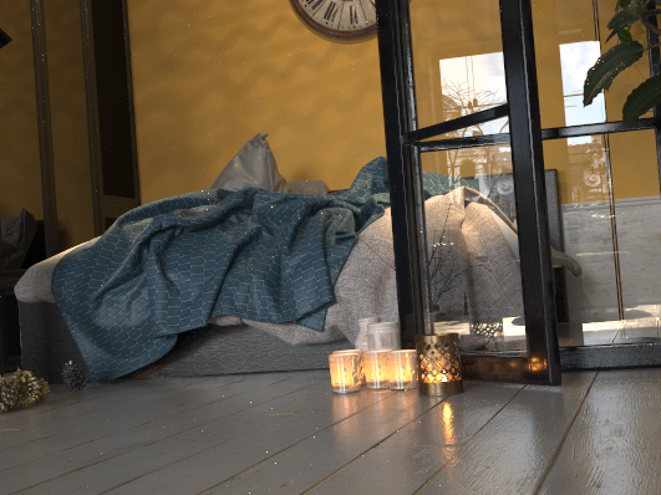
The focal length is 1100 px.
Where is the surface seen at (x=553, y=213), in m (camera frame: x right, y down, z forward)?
(0.59, -0.09, 2.93)

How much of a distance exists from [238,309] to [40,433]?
120cm

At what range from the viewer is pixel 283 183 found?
5128 millimetres

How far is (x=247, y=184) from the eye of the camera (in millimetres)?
5005

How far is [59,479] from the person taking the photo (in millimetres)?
1765

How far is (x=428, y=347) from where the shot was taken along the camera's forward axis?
2.95m

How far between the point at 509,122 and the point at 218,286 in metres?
1.36

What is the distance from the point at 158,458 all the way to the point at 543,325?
994mm

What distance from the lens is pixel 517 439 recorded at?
180 cm

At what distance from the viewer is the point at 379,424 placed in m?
2.14

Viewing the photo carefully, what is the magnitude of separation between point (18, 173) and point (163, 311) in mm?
1722

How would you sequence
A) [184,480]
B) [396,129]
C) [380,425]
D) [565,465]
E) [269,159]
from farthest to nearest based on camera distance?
[269,159] → [396,129] → [380,425] → [184,480] → [565,465]

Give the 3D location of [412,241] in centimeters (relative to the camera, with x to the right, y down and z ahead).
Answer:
(22, -2, 299)

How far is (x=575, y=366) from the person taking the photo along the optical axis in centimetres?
289

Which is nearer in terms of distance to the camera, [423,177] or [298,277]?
[423,177]

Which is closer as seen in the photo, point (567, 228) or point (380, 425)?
point (380, 425)

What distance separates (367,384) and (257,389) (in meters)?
0.41

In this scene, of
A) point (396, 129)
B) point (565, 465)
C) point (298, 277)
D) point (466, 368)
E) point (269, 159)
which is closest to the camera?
point (565, 465)

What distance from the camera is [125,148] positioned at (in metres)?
6.03

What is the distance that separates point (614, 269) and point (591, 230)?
0.38 feet

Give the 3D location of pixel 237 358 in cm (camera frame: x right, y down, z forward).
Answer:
(-31, 37, 371)

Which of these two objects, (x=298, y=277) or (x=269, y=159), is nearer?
(x=298, y=277)

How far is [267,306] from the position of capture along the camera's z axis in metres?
3.53
